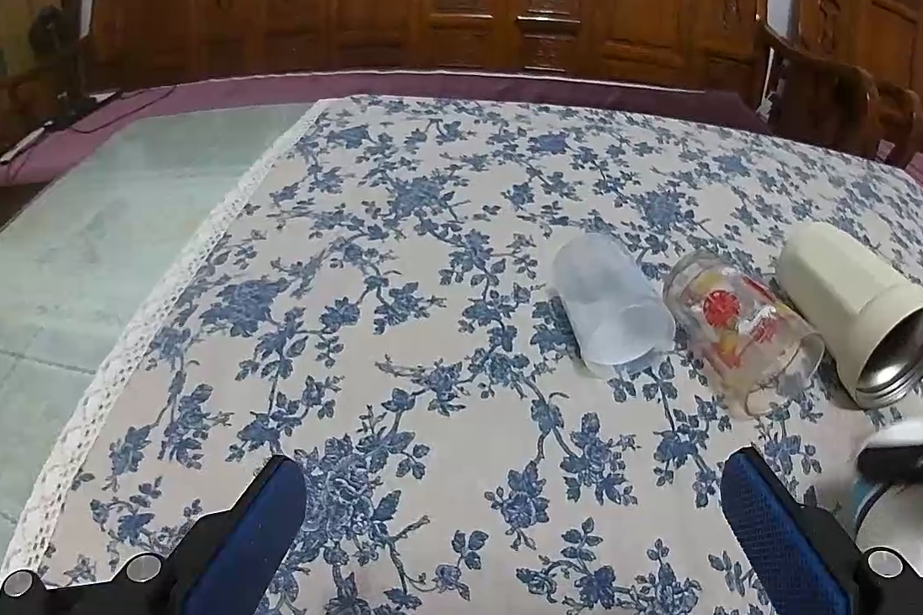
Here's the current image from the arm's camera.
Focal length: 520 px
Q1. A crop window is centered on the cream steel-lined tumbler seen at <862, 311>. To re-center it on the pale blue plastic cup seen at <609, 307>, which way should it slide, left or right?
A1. left

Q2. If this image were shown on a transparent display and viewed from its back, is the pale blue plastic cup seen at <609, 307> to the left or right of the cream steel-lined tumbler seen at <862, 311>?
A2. right

